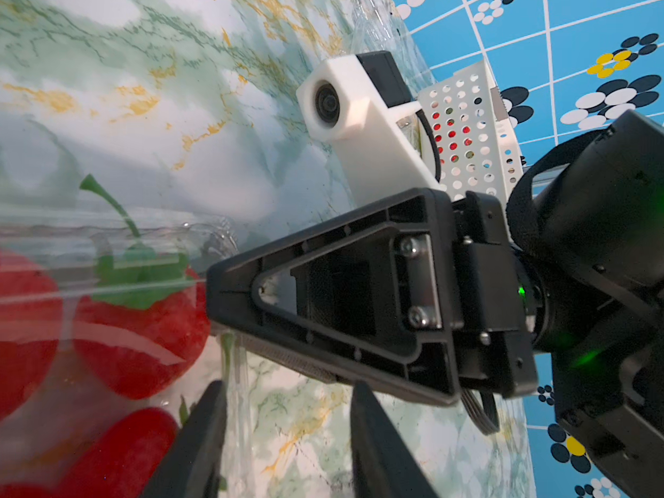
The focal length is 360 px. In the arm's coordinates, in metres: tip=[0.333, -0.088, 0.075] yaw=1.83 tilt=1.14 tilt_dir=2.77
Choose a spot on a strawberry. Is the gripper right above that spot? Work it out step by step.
Strawberry: pixel (101, 487)
Going straight down, the gripper lands at: (149, 385)
Offset right in the picture ≈ -0.016 m
Offset up in the picture ≈ -0.025 m
Picture right, in the arm's axes = (cos(yaw), sin(yaw)) = (cos(1.83), sin(1.83)) = (-0.256, 0.967)
Picture up, in the arm's axes = (-sin(yaw), cos(yaw)) = (-0.967, -0.256)
Move = offset right × picture right + offset up × picture up = -0.016 × (-0.256, 0.967) + (-0.025) × (-0.967, -0.256) = (0.028, -0.009) m
Target = tip + move = (0.333, -0.088) + (0.028, -0.009) = (0.361, -0.097) m
Length of the move = √(0.028² + (-0.009)²) = 0.029 m
Lined up (within 0.02 m)? 0.029 ≥ 0.02, so no
